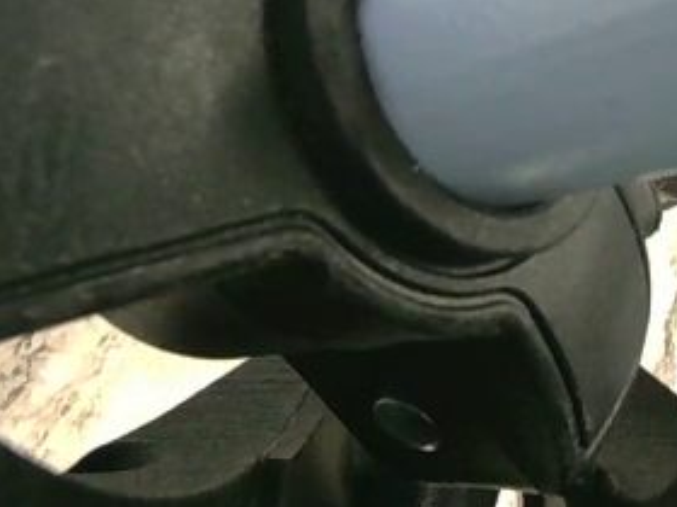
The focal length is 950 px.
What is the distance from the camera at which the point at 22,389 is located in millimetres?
279

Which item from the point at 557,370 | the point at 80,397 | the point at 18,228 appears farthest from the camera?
the point at 80,397

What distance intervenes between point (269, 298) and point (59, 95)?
20mm

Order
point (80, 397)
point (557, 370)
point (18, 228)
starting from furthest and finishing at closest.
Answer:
point (80, 397), point (557, 370), point (18, 228)

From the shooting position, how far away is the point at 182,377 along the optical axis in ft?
1.006

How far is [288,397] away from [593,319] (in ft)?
0.107

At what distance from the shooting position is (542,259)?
0.223 ft

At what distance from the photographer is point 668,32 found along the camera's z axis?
4.7 cm

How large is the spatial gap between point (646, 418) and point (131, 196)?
0.173 feet

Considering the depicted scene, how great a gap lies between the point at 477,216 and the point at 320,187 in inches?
0.41

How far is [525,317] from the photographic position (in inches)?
2.68

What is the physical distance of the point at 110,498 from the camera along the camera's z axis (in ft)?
0.116

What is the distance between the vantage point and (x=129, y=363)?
0.297 meters

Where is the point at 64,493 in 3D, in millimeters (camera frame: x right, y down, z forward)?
(-10, 9, 38)

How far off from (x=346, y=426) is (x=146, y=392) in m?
0.224

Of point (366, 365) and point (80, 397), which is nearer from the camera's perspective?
point (366, 365)

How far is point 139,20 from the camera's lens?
0.054 m

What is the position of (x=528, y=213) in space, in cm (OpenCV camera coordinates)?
(1.3, -0.3, 6.4)

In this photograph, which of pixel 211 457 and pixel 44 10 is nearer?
pixel 44 10

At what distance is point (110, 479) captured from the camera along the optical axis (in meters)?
0.036

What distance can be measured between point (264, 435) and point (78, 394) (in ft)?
0.710

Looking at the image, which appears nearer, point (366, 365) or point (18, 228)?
point (18, 228)

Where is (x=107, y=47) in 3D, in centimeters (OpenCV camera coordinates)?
(-1.2, -1.1, 5.3)
